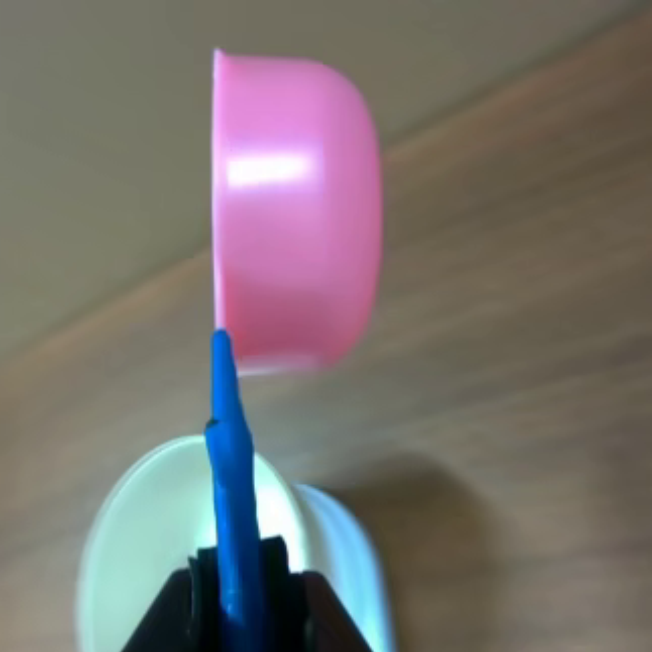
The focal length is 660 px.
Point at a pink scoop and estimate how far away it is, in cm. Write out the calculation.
Position in the image: (295, 144)
Edges: (296, 59), (296, 368)
Size in the image = 368 − 59 = 309 px
True size ≈ 6.7 cm
Depth = focal length × true size ÷ size in the image = 660 × 6.7 ÷ 309 = 14.3 cm
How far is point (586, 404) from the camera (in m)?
0.36
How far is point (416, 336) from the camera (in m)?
0.45
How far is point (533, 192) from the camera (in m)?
0.43
